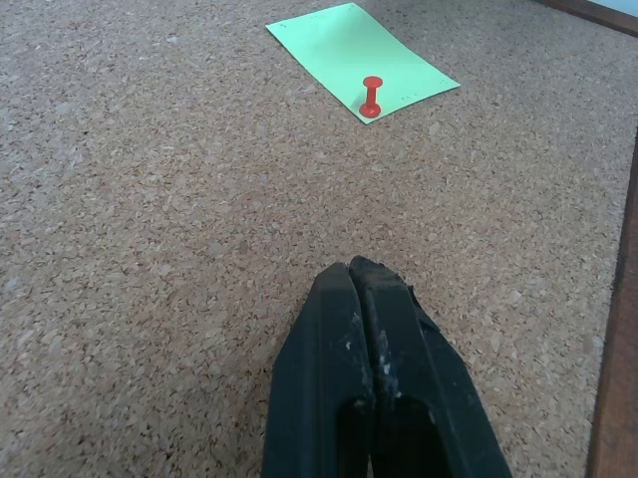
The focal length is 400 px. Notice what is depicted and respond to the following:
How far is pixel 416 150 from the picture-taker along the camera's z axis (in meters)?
0.137

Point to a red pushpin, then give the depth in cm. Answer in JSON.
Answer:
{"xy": [371, 96], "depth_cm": 14.2}

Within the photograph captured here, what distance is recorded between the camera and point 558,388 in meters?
0.095

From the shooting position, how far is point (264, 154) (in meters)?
0.128

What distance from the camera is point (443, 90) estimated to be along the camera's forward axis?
15.9 cm

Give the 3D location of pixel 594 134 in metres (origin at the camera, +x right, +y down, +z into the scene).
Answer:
(0.110, -0.043, 0.154)

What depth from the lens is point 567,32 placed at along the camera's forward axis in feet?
0.651

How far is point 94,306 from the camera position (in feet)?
0.308

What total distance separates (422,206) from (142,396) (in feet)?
0.302

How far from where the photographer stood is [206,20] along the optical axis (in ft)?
0.551

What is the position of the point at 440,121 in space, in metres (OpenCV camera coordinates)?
(0.046, -0.046, 0.148)

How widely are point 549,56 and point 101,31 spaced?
0.652 feet

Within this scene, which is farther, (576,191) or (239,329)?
(576,191)

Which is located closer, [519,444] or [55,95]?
[519,444]

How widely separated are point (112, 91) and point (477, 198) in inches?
5.14

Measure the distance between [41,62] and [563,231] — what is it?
190 mm

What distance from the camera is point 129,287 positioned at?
97mm

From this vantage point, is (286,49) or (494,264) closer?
(494,264)
